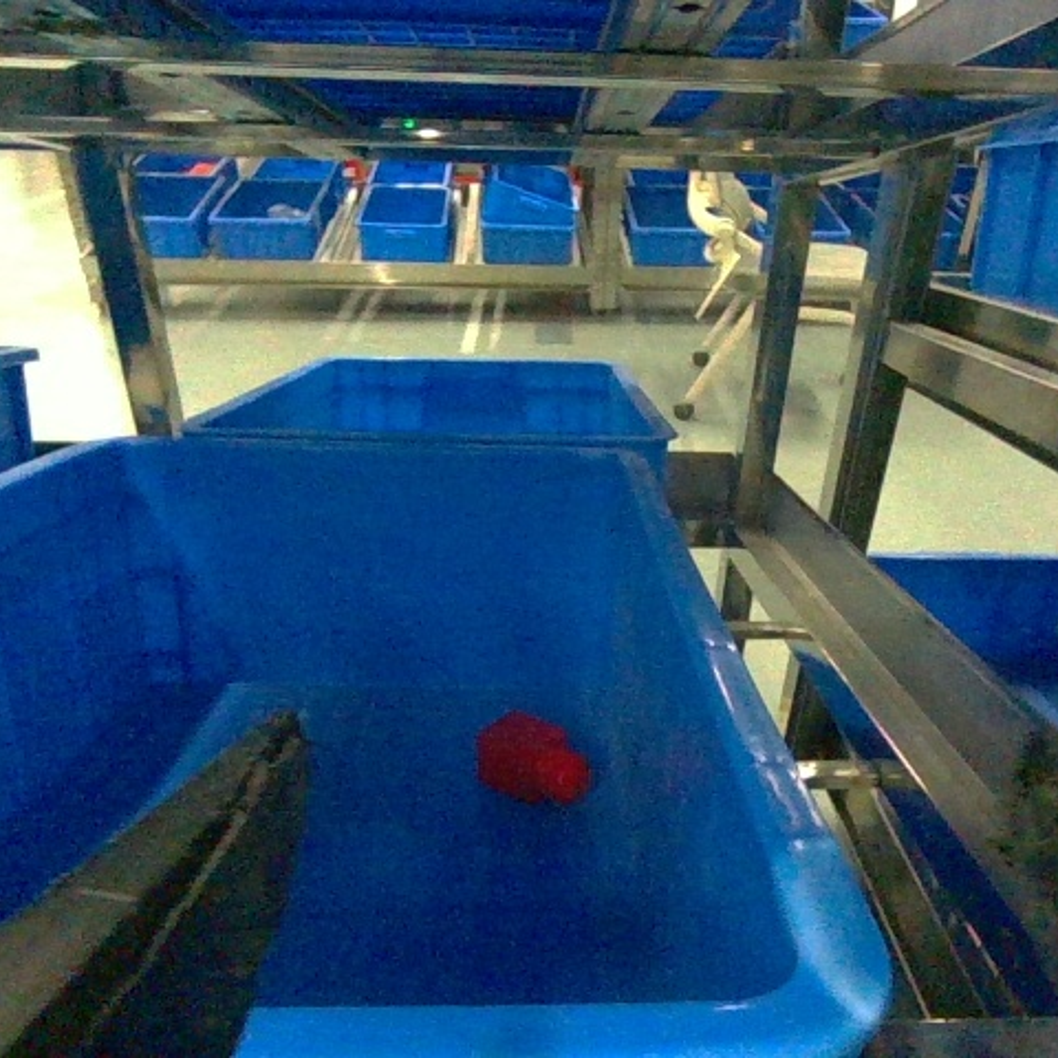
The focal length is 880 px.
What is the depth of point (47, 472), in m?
0.45
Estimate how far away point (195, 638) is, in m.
0.55
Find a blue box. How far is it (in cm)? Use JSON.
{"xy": [829, 929], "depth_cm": 16.3}
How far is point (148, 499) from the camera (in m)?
0.53
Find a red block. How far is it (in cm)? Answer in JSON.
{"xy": [530, 757], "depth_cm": 46.2}
